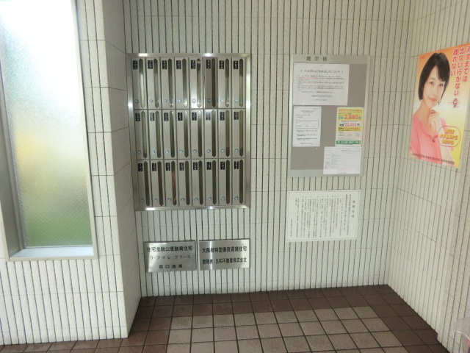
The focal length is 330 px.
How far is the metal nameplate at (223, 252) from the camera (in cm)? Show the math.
Edges: (198, 255), (249, 253)
Physical size ≈ 41.0 cm
Apparent size = √((249 − 198)² + (255 − 253)²) = 51 px
Depth = focal length × physical size ÷ apparent size = 330 × 41.0 ÷ 51 = 265.3 cm
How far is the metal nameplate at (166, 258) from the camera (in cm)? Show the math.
Edges: (144, 257), (196, 255)
Physical size ≈ 41.4 cm
Apparent size = √((196 − 144)² + (257 − 255)²) = 52 px
Depth = focal length × physical size ÷ apparent size = 330 × 41.4 ÷ 52 = 262.7 cm
